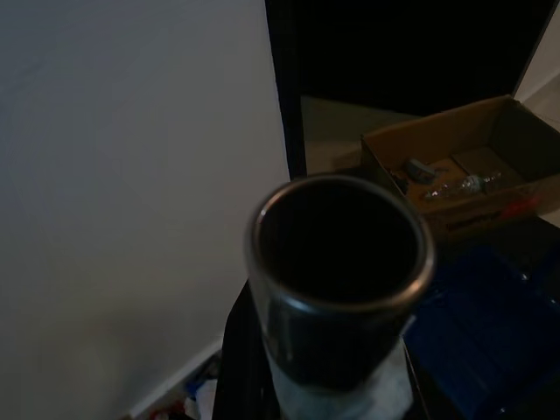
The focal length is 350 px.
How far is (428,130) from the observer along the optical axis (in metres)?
0.881

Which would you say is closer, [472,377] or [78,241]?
[78,241]

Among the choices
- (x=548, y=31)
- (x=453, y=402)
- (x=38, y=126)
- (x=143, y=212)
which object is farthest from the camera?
(x=548, y=31)

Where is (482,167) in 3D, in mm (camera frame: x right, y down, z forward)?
(560, -122, 942)

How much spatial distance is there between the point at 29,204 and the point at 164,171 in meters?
0.122

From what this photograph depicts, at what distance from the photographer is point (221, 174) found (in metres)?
0.421

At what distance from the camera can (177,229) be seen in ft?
1.389

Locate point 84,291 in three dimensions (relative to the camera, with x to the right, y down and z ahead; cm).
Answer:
(-21.6, 8.9, 38.6)

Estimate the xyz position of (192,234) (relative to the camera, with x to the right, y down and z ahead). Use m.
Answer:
(-0.109, 0.028, 0.443)

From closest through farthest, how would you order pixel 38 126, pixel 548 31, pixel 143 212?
pixel 38 126
pixel 143 212
pixel 548 31

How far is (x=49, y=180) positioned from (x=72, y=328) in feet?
0.656

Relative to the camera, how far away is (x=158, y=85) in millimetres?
310

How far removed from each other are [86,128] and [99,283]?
0.616ft

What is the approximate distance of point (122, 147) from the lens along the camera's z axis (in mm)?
322

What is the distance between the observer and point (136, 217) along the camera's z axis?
0.376 metres

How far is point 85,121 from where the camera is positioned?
0.288 meters

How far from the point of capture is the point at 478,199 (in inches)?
28.52

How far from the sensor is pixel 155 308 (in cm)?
47.7

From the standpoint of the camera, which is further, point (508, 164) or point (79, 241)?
point (508, 164)

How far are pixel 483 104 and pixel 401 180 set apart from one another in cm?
30.6

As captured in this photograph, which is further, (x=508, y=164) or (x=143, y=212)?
(x=508, y=164)

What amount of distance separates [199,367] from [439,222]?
0.560 metres

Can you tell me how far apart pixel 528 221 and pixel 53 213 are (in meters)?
0.944
